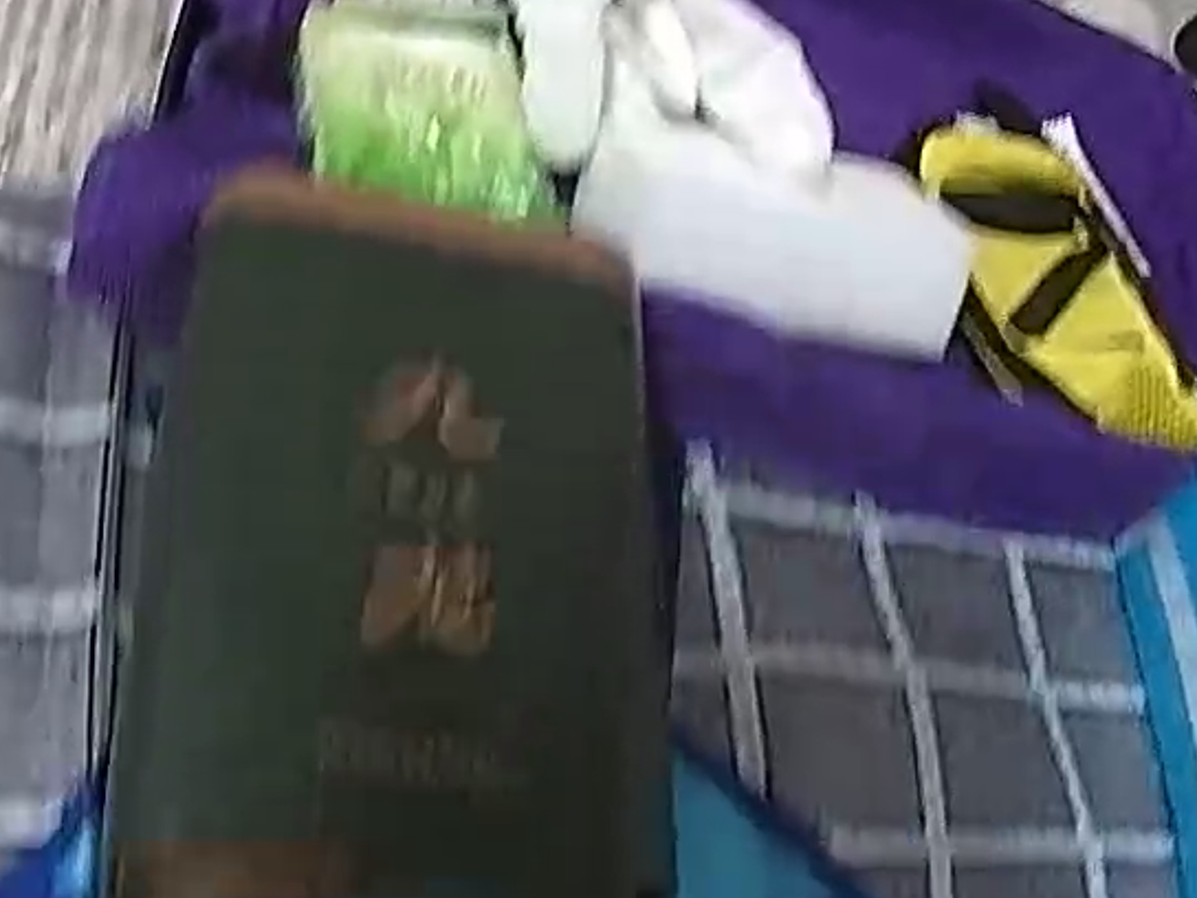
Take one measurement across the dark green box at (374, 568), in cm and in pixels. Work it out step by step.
Real size ~ 8.0 cm
Endpoints: (125, 554), (663, 585)
Apparent size = sqrt((663 - 125)**2 + (585 - 554)**2) = 539 px
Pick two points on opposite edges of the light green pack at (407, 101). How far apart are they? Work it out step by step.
Real size ~ 5.1 cm
Endpoints: (298, 90), (526, 115)
Apparent size = sqrt((526 - 298)**2 + (115 - 90)**2) = 229 px
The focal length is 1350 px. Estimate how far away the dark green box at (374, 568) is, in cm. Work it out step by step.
Distance from the camera = focal length * real size / apparent size = 1350 * 8.0 / 539 = 20.0 cm
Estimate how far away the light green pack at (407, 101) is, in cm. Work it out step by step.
Distance from the camera = focal length * real size / apparent size = 1350 * 5.1 / 229 = 30.1 cm
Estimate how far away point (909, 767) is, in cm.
27.6
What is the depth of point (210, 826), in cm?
16.7
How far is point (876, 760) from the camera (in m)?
0.27
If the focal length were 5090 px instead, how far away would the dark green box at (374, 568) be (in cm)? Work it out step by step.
Distance from the camera = focal length * real size / apparent size = 5090 * 8.0 / 539 = 75.5 cm
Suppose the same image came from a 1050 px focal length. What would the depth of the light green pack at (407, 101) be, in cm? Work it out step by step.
Distance from the camera = focal length * real size / apparent size = 1050 * 5.1 / 229 = 23.4 cm
